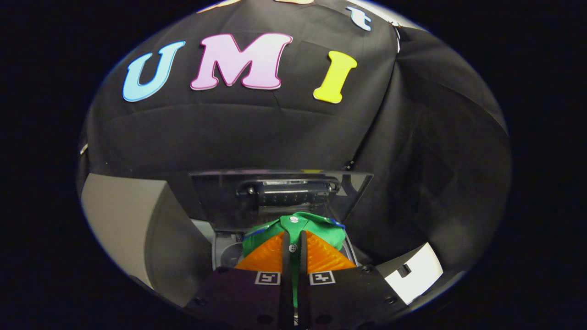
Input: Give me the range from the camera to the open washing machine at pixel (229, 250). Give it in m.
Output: 0.297 m
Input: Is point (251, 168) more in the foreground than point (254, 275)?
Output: no
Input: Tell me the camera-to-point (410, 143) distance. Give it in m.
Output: 0.601 m
